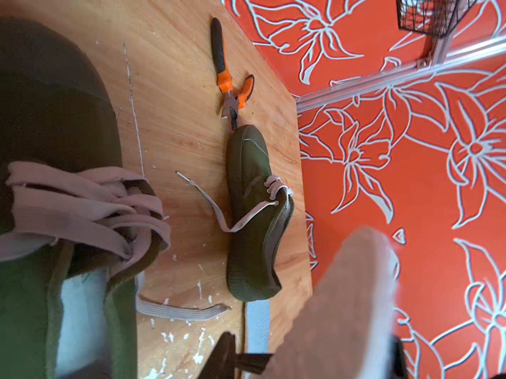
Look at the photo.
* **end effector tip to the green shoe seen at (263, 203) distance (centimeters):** 22
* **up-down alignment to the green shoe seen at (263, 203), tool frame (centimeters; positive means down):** 5
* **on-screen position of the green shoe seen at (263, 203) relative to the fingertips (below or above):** above
